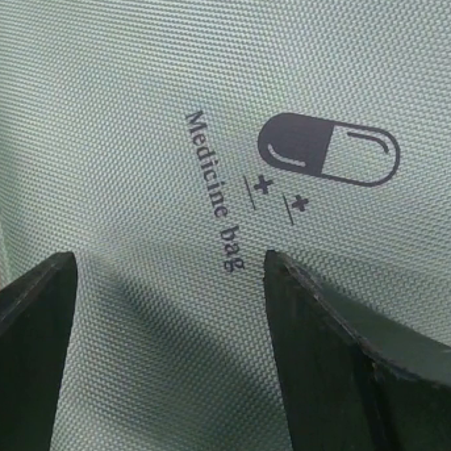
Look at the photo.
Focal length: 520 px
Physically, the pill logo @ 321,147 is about four centimetres in length.
